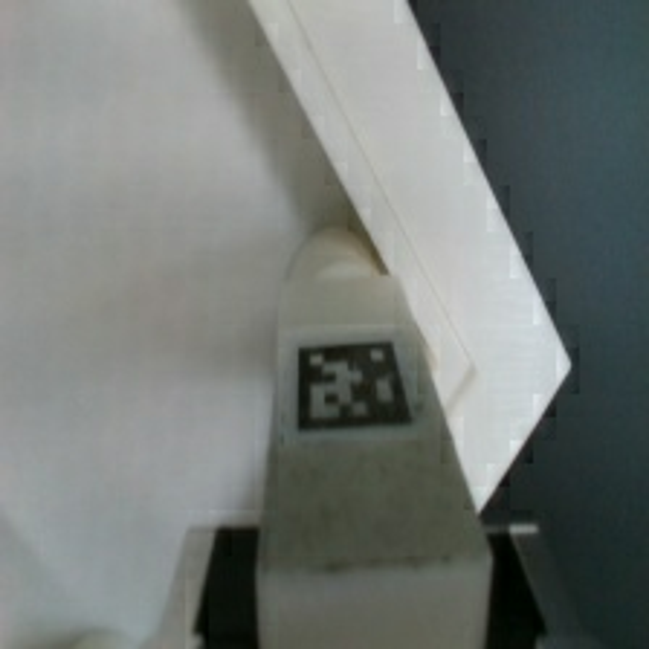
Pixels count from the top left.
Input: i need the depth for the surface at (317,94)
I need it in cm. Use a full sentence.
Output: The depth at the surface at (317,94) is 11 cm.
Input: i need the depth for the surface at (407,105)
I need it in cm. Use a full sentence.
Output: The depth at the surface at (407,105) is 11 cm.
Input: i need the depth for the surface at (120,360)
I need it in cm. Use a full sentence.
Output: The depth at the surface at (120,360) is 14 cm.
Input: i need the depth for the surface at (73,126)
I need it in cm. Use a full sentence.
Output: The depth at the surface at (73,126) is 13 cm.
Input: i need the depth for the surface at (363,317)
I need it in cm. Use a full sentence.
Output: The depth at the surface at (363,317) is 10 cm.
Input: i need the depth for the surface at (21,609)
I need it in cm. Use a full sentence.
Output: The depth at the surface at (21,609) is 16 cm.
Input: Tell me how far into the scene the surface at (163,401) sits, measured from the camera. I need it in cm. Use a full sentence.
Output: The depth at the surface at (163,401) is 15 cm.
